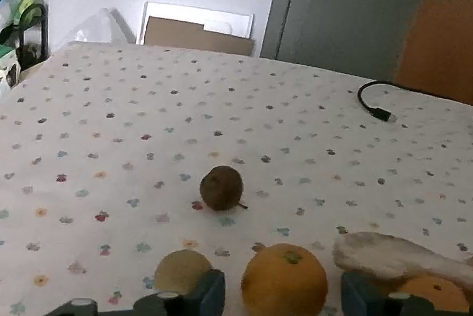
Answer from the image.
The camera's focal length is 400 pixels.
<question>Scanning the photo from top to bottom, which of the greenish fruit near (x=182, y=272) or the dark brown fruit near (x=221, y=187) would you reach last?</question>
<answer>the greenish fruit</answer>
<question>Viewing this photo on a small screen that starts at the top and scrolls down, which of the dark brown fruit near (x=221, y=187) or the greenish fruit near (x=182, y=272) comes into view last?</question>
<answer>the greenish fruit</answer>
